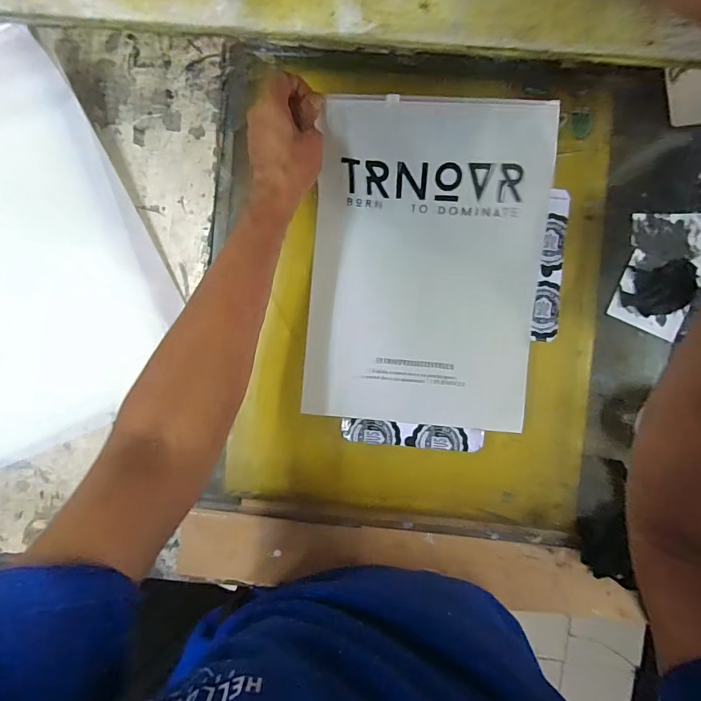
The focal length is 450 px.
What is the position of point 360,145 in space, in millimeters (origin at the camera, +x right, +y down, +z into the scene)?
(10, -209, 461)

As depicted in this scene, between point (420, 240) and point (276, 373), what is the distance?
9.25 inches

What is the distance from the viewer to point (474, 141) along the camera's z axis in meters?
0.449

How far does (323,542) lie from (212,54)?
56.8 centimetres

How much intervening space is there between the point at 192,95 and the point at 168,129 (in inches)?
1.84

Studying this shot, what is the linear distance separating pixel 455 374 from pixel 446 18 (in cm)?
43.6

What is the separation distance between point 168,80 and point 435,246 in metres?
0.356

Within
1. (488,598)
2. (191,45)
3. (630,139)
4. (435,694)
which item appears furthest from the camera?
(630,139)

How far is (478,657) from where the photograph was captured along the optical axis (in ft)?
0.928

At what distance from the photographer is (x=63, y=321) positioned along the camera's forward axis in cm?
52.5

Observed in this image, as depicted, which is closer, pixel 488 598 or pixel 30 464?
pixel 488 598

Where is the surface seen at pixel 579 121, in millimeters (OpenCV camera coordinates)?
(275, -275, 542)

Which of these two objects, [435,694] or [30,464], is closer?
[435,694]

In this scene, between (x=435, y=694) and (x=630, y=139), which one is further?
(x=630, y=139)

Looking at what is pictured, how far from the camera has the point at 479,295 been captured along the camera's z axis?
501 millimetres

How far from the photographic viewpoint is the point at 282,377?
22.13 inches

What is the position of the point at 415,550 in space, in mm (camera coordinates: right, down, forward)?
(73, 224, 505)

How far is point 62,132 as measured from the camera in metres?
0.477

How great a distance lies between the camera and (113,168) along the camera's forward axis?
495 millimetres

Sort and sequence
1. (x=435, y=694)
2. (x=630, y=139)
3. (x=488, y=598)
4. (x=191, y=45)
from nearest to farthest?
(x=435, y=694), (x=488, y=598), (x=191, y=45), (x=630, y=139)

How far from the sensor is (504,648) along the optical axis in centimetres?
30.4

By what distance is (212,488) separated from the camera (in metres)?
0.543

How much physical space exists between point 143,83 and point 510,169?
0.418m
